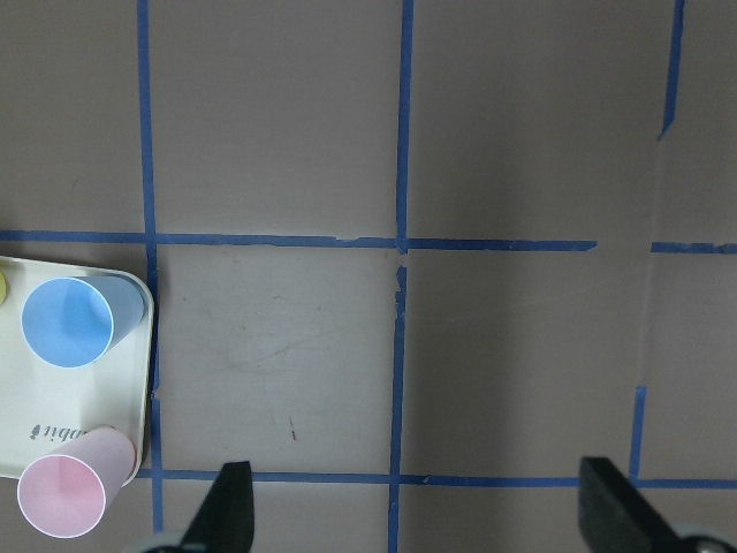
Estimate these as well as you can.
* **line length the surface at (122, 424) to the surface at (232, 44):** 38.0 cm.
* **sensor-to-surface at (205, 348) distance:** 52.4 cm.
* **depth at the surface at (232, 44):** 48.5 cm.
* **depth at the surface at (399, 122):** 49.4 cm.
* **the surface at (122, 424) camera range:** 53.0 cm.
